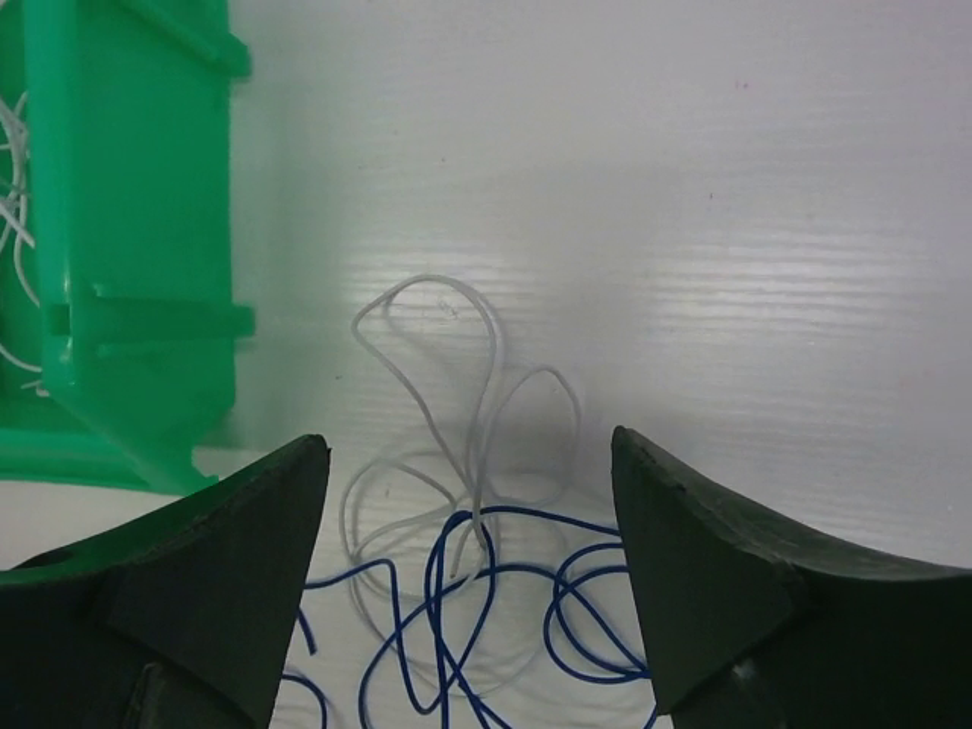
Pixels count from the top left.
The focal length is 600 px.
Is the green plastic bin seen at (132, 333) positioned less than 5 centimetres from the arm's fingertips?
no

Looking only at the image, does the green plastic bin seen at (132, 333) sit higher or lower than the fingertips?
higher

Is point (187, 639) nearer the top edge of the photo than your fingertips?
no

